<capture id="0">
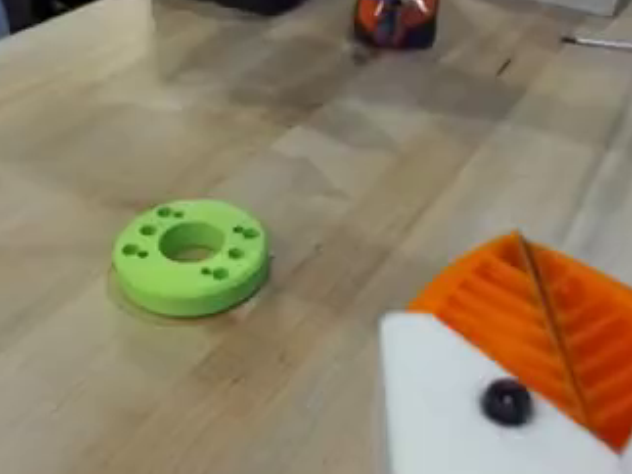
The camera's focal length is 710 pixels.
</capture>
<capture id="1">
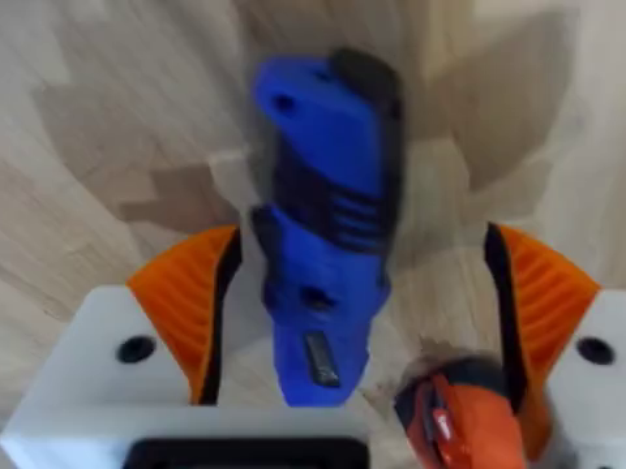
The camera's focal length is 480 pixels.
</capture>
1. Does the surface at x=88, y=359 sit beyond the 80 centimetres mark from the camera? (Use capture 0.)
No.
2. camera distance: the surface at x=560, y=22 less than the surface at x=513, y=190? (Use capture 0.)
No.
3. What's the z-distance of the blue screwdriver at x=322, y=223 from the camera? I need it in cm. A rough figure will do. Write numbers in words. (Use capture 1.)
Eighteen centimetres.
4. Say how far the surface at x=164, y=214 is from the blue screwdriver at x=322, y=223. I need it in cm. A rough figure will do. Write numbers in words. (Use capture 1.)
Seven centimetres.
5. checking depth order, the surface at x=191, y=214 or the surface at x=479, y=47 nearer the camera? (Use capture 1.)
The surface at x=479, y=47.
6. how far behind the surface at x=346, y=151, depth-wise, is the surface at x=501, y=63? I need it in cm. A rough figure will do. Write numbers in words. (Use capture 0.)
Thirteen centimetres.
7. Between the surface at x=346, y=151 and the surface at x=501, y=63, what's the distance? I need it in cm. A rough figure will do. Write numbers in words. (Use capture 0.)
Twenty-three centimetres.
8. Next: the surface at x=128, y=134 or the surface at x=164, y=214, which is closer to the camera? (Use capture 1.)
The surface at x=128, y=134.
